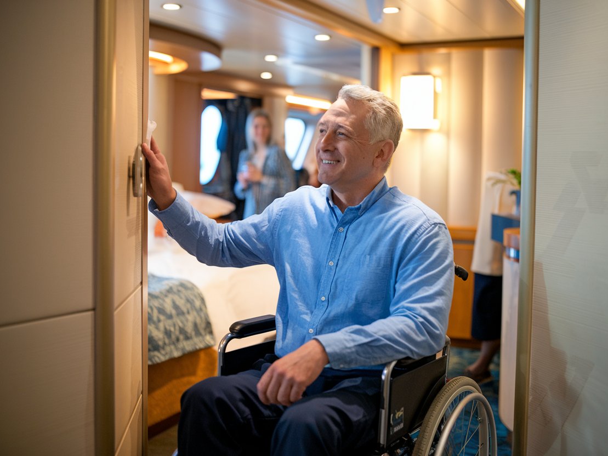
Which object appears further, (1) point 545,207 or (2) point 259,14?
(2) point 259,14

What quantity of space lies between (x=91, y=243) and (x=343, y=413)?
2.36 feet

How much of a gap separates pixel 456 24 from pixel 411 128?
0.78m

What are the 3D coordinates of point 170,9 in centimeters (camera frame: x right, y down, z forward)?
(-87, -143, 391)

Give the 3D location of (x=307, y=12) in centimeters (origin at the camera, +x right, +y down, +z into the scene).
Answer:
(2, -123, 339)

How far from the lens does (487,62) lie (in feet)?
13.6

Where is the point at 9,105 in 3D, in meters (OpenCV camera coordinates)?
(-0.54, -0.22, 1.09)

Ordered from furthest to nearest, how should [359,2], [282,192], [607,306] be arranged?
1. [282,192]
2. [359,2]
3. [607,306]

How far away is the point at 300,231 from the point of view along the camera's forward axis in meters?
1.81

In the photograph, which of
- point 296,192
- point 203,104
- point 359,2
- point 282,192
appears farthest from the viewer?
point 203,104

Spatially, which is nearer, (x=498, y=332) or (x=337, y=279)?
(x=337, y=279)

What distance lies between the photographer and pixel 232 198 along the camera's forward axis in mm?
7919

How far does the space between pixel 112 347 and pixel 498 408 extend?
2407mm

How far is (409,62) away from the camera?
14.1 feet

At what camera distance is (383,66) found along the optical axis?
4.25 meters

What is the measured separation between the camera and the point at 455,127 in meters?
4.25

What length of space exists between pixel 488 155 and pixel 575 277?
8.95 ft

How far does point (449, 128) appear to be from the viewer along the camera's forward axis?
427cm

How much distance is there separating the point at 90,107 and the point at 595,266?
1281mm

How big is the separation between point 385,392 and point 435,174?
122 inches

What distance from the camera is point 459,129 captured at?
424 cm

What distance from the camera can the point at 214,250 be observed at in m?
1.85

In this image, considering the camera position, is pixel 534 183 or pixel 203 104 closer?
pixel 534 183
